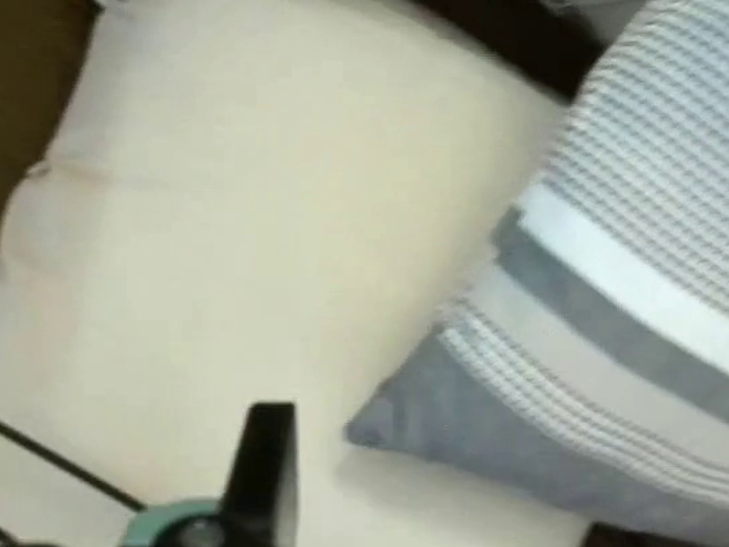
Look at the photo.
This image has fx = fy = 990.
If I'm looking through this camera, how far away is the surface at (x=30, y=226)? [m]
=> approx. 0.564m
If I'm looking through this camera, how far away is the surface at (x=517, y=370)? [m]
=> approx. 0.491m
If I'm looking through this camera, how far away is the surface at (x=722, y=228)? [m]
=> approx. 0.467m
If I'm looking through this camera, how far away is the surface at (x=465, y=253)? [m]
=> approx. 0.580m
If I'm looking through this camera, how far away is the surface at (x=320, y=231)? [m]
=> approx. 0.564m
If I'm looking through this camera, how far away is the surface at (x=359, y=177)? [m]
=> approx. 0.572m
